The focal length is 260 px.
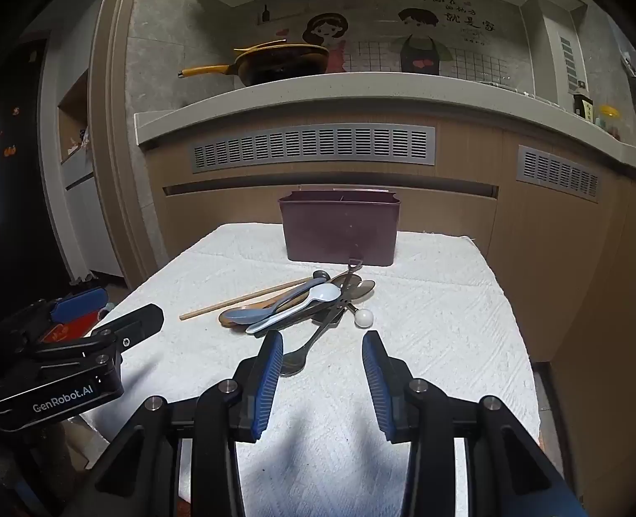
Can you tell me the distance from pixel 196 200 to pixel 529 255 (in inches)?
34.21

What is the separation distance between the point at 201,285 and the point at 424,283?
340 millimetres

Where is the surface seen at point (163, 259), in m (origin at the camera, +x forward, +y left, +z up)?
(0.746, 0.518, 0.004)

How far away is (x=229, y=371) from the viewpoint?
0.748 feet

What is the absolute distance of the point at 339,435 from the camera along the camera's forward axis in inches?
6.50

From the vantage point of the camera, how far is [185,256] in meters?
0.476

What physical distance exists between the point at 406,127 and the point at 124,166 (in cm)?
72.4

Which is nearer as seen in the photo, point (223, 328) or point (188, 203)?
point (223, 328)

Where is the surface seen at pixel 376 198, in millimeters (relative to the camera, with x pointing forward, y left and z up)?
(420, -98, 104)

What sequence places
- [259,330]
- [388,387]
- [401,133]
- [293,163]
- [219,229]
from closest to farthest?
[388,387] → [259,330] → [401,133] → [293,163] → [219,229]

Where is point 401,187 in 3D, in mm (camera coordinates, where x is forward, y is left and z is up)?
(492, -171, 147)

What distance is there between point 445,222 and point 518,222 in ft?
0.601

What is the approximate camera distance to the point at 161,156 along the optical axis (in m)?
0.601

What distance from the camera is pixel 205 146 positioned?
0.556 metres

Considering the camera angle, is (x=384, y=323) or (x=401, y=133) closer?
(x=384, y=323)

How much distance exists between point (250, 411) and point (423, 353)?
0.217 metres

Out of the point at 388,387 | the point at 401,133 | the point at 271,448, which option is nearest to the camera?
the point at 388,387

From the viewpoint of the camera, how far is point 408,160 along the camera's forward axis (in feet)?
1.516

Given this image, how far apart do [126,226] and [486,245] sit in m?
0.947

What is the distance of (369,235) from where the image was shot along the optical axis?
0.378 m

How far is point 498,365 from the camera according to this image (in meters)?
0.199

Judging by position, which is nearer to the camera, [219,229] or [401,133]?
[401,133]

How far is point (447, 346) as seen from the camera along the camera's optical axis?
0.237m
